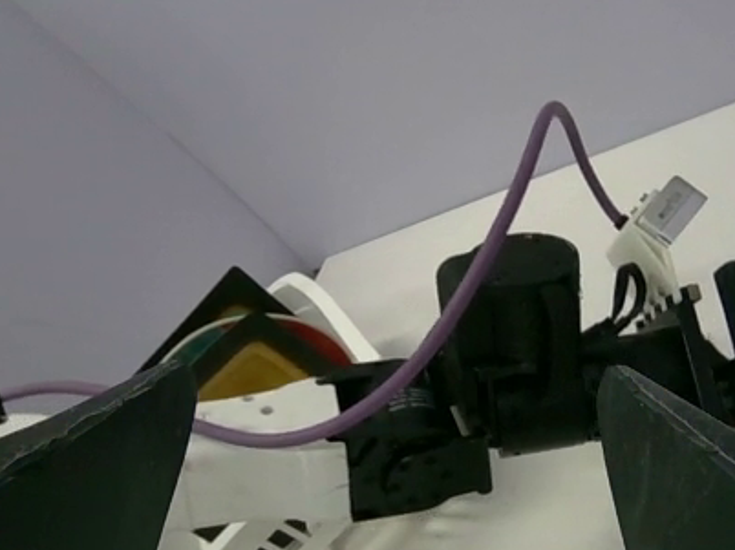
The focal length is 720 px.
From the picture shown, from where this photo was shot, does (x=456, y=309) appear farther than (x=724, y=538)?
Yes

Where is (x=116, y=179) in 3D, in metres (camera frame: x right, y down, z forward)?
(-0.337, -0.128, 0.994)

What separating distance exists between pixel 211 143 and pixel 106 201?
0.539 feet

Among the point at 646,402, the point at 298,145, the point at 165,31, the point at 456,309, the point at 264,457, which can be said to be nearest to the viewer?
the point at 646,402

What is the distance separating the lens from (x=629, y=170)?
2.415ft

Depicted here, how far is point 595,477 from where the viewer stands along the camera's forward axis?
20.33 inches

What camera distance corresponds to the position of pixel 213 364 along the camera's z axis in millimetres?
626

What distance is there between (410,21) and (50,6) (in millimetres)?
489

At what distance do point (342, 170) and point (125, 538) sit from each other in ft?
2.896

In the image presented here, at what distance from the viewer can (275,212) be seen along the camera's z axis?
111.2 cm

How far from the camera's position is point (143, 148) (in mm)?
1029

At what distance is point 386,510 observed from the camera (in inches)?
14.40

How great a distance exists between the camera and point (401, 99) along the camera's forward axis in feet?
2.794

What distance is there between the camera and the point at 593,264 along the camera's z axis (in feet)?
2.226

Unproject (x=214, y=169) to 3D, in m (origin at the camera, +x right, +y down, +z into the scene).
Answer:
(-0.223, -0.156, 1.080)

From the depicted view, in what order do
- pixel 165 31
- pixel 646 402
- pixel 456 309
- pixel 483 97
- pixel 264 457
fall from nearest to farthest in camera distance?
pixel 646 402
pixel 456 309
pixel 264 457
pixel 483 97
pixel 165 31

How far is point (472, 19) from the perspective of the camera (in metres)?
0.737

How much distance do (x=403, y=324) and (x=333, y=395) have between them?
1.577 ft

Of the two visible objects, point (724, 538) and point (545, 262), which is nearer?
point (724, 538)

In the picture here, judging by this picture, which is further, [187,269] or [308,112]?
[187,269]

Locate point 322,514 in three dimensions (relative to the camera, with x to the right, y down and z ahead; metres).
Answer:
(-0.022, 0.121, 0.363)

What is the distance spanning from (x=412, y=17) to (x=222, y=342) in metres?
0.397

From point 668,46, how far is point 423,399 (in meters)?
0.507
